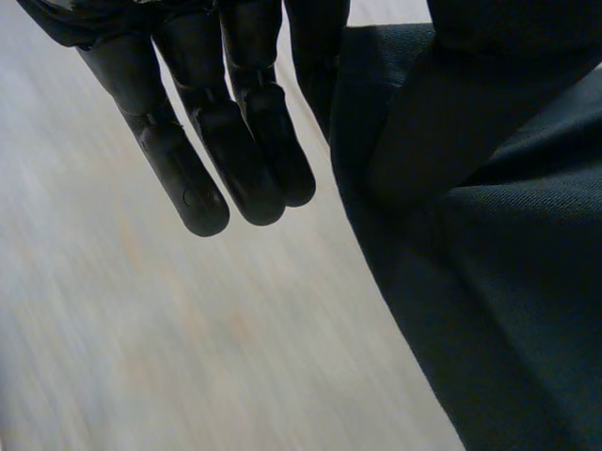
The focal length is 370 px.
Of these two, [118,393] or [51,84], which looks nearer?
[118,393]

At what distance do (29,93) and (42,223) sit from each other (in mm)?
225

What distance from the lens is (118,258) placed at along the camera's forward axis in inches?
21.03

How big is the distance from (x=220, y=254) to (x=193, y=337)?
123 millimetres

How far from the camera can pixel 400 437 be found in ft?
1.644

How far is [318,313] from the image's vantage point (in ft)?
1.756

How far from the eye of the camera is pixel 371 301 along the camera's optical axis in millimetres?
546

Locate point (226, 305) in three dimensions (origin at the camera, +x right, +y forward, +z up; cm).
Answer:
(-10.8, 52.8, -11.1)

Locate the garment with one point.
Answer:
[489, 283]

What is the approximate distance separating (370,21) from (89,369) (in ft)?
2.416

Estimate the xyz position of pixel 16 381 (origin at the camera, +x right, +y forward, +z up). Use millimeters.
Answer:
(-378, 485, -203)

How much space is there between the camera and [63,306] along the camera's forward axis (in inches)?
20.18

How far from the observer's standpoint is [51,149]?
56.9 cm

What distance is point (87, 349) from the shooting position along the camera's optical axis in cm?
50.0

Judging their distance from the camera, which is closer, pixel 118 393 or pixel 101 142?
pixel 118 393

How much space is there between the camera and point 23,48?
61.4 cm

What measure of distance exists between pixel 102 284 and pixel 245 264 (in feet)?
0.669
